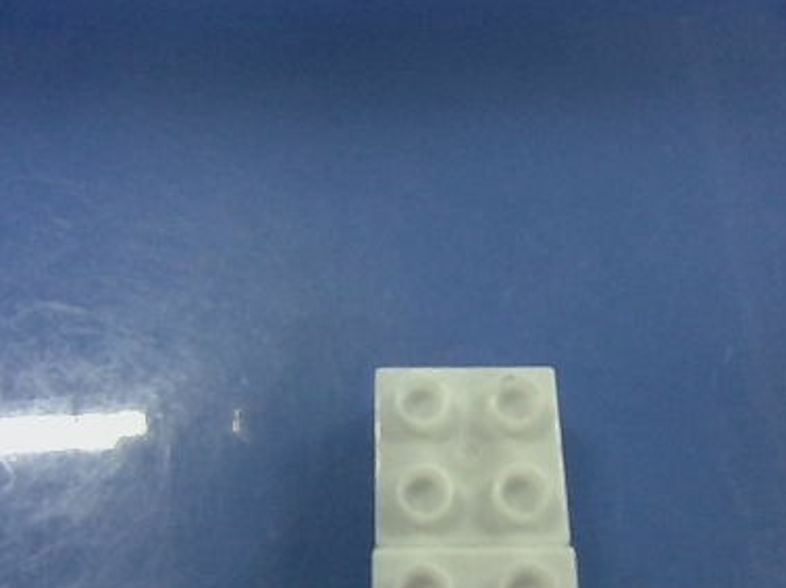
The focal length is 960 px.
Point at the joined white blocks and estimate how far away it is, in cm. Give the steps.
Pixel: (473, 470)
Opposite edges: (372, 569), (576, 566)
Span in pixels = sqrt((576 - 372)**2 + (569 - 566)**2) = 204 px
Real span ~ 3.1 cm
Depth = focal length * real span / span in pixels = 960 * 3.1 / 204 = 14.6 cm
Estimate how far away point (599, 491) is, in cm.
18.0
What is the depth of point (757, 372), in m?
0.192
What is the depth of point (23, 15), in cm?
23.0
